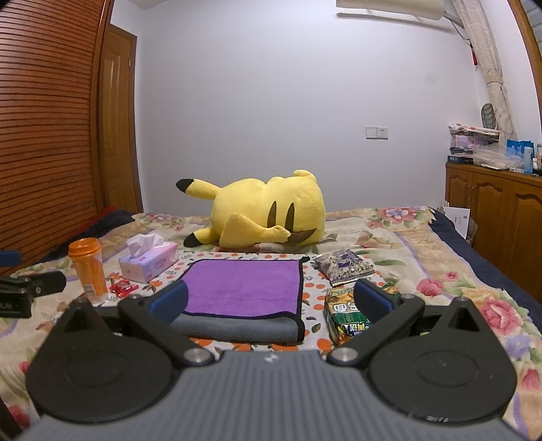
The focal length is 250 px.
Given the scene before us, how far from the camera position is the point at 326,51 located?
5.012 feet

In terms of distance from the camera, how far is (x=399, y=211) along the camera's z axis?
40.12 inches

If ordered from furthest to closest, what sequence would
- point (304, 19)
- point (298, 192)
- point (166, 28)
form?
point (166, 28) > point (304, 19) > point (298, 192)

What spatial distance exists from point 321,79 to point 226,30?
2.931 ft

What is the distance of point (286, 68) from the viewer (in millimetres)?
1612

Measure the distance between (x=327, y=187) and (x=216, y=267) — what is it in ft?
4.41

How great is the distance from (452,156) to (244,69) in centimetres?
171.0

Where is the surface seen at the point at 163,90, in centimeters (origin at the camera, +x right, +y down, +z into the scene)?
(-93.3, -113.8, 178.6)

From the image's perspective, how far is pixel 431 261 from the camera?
2.019 feet

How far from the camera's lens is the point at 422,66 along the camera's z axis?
4.620 feet

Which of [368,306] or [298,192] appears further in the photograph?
[298,192]

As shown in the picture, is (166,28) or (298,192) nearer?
(298,192)

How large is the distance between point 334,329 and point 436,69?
209.2 centimetres

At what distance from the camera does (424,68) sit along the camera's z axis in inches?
55.35

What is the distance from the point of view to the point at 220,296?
495 millimetres

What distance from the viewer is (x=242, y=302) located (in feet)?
1.55

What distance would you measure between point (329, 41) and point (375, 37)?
380mm

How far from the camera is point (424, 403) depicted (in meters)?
0.03

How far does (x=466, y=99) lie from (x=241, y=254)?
6.875ft

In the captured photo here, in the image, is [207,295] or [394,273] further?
[394,273]

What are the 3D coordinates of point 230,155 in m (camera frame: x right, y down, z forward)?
(-0.316, -0.520, 1.856)

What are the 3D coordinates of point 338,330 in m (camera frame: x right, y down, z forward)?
(0.097, 0.156, 0.335)

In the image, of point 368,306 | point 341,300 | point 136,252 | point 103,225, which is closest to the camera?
point 368,306
